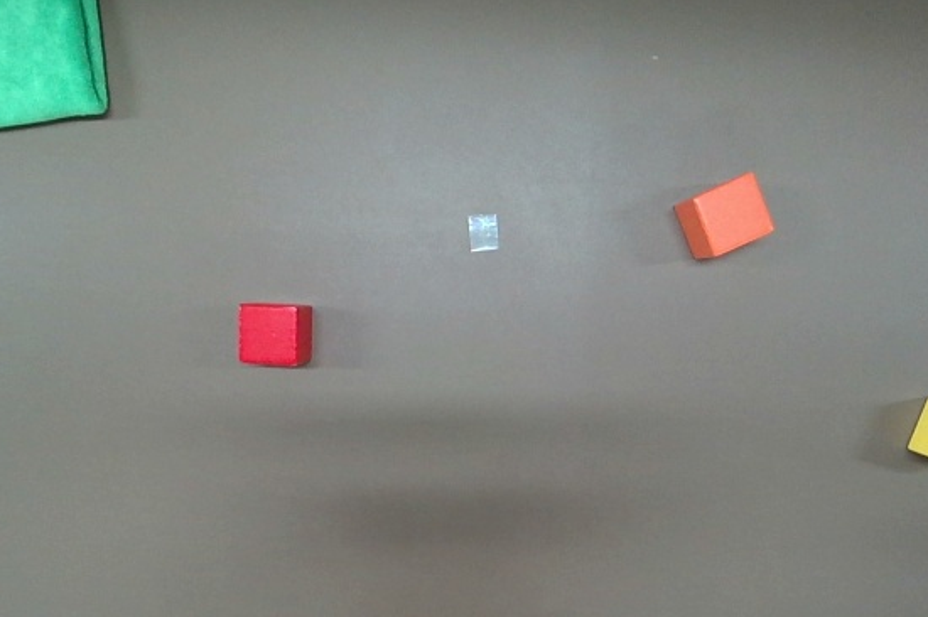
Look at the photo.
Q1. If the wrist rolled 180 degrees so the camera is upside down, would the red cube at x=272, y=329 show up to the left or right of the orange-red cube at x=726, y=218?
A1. right

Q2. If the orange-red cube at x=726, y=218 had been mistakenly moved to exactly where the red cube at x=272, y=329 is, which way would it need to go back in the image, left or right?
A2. right

